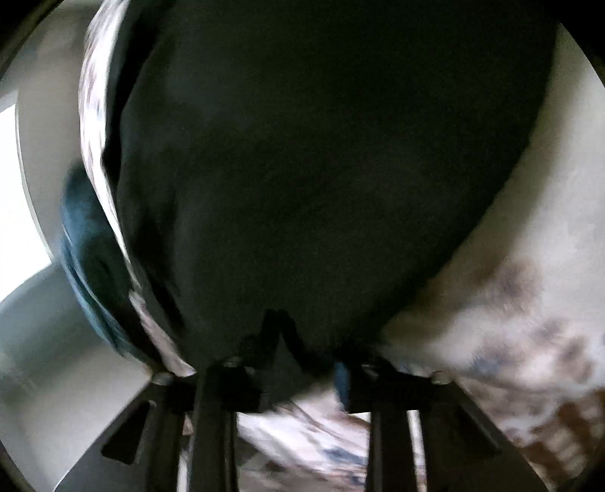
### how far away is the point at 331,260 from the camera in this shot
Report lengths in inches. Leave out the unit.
4.2

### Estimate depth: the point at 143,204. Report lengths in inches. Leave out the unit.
7.1

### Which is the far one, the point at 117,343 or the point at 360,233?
point at 117,343

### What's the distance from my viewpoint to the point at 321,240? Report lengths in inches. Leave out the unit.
4.2

